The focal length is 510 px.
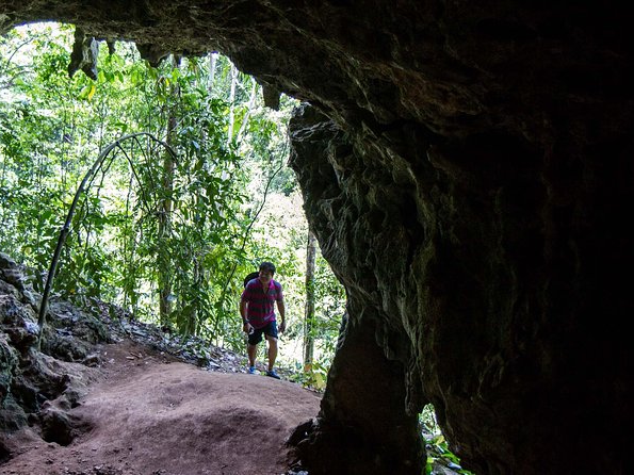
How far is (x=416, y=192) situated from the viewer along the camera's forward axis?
3.75 m

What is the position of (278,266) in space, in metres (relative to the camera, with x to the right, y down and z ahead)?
(-1.02, 0.78, 13.51)

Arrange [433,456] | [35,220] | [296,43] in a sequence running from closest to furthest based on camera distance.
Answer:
[296,43] → [433,456] → [35,220]

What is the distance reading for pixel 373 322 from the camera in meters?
5.05

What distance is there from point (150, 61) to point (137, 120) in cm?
689

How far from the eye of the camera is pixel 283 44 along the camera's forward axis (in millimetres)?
3574

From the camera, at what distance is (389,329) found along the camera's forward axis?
4.70 metres

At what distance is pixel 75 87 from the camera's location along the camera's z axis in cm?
1158

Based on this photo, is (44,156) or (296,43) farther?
(44,156)

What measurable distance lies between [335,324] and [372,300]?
23.8 feet

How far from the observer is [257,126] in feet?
37.5

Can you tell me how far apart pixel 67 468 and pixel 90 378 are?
2264 millimetres

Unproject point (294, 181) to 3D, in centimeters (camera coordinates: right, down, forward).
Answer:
(-71, -176, 1601)

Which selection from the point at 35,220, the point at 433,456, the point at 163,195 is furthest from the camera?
the point at 35,220

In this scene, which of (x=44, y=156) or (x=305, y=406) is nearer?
(x=305, y=406)

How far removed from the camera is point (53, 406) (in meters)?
5.66

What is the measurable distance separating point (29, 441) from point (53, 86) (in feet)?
28.7

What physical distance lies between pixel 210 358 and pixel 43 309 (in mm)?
3693

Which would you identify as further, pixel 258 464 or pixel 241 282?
pixel 241 282

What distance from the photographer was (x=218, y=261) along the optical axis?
9.57 m

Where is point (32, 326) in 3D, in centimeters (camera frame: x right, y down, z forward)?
(-357, 112, 633)

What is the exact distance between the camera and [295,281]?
15.5 m

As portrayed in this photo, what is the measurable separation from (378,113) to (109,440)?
4.30m
